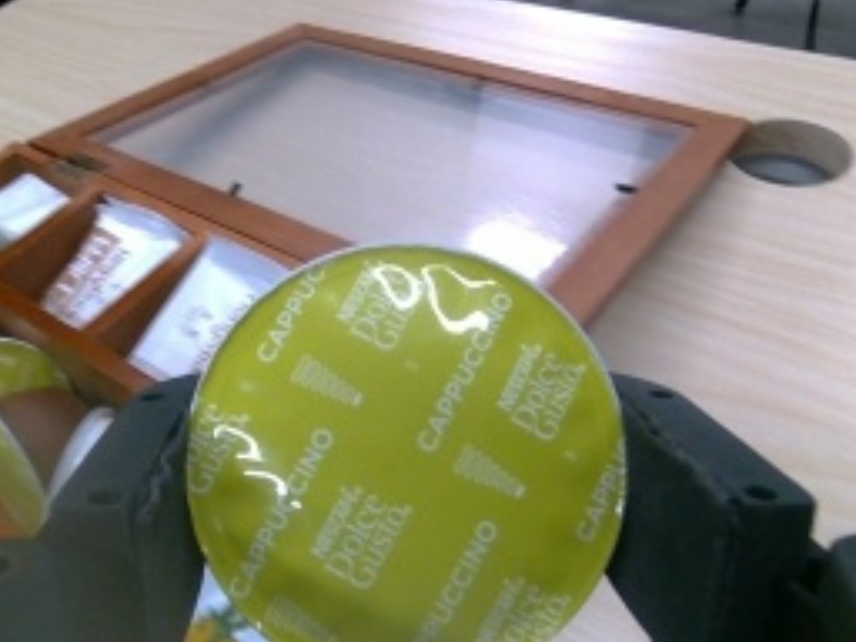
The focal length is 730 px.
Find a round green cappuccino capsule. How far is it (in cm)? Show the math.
Position in the image: (409, 476)
Edges: (188, 468), (623, 468)
Size in pixels = 623 − 188 = 435 px
Actual size ≈ 5.1 cm
Distance from the camera = focal length × actual size ÷ size in pixels = 730 × 5.1 ÷ 435 = 8.6 cm
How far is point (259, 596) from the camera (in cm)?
8.4
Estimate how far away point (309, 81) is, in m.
0.395
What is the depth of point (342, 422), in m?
0.084
